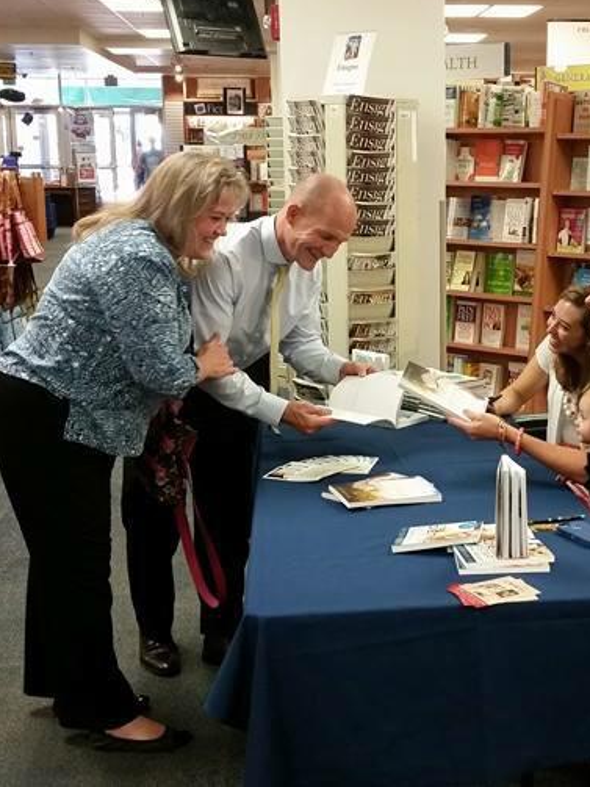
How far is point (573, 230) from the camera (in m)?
6.566
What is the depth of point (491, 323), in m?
7.074
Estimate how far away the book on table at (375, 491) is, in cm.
258.0
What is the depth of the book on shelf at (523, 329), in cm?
695.7
